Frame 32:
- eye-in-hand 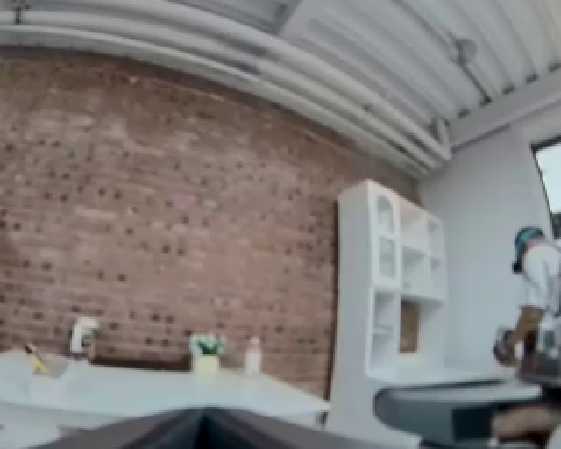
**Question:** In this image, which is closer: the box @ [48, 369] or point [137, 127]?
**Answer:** The box @ [48, 369] is closest.

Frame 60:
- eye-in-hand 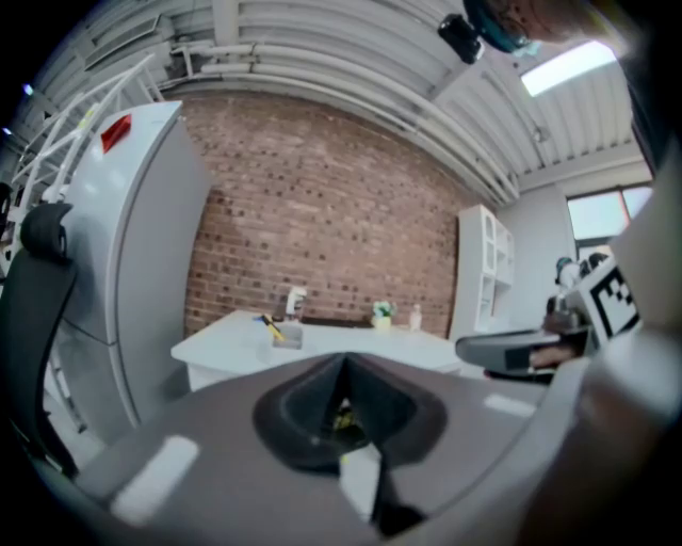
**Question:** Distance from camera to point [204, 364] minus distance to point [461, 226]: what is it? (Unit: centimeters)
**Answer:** Close to -106cm.

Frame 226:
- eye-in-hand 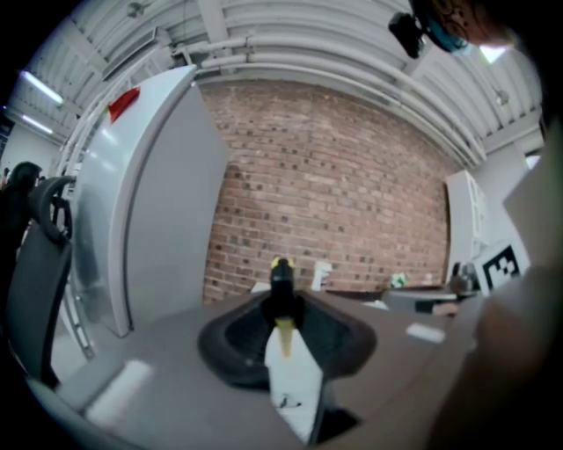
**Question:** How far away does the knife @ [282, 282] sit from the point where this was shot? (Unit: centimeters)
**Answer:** That's 8cm.

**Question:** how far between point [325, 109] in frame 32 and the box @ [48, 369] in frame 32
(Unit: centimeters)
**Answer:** roughly 215cm

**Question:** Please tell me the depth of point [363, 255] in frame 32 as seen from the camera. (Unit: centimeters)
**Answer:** Close to 160cm.

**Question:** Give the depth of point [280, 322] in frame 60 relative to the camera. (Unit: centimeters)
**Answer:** Its depth is about 76cm.

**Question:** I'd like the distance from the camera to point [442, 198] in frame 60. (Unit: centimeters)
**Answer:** The depth is 139cm.

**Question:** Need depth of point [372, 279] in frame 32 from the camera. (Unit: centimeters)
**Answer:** Its depth is about 151cm.

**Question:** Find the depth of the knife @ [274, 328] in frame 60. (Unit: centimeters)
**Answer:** It's roughly 41cm from the lens.

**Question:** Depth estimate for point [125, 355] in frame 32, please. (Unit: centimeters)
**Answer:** The depth is 93cm.

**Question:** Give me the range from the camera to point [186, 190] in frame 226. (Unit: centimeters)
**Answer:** It's roughly 42cm from the lens.

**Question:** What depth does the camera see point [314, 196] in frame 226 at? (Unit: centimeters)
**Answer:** The camera is 79cm from point [314, 196] in frame 226.

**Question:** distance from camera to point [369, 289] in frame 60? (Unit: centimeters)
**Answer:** It's roughly 109cm from the lens.

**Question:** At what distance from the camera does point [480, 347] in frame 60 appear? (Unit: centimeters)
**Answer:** That's 11cm.

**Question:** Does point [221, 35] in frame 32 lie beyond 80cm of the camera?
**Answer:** yes

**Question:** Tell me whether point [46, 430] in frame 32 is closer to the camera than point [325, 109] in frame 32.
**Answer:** yes

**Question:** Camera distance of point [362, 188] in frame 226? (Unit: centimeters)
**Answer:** 80cm, roughly.

